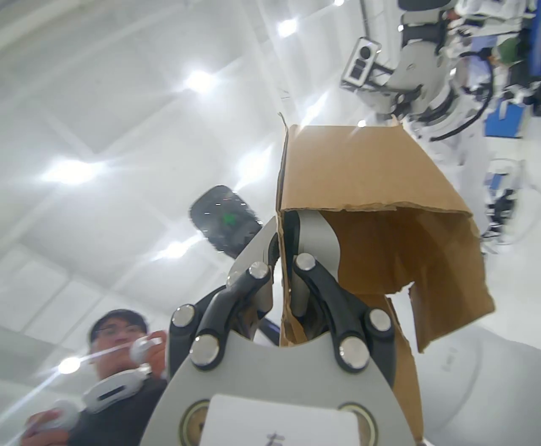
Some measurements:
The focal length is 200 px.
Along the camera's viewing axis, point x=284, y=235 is 0.11 m out.
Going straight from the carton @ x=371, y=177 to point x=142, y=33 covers 3.92 m.
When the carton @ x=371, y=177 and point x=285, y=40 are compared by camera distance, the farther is point x=285, y=40.
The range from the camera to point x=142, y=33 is 2.51 m.
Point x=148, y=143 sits 3.01 m from the camera.
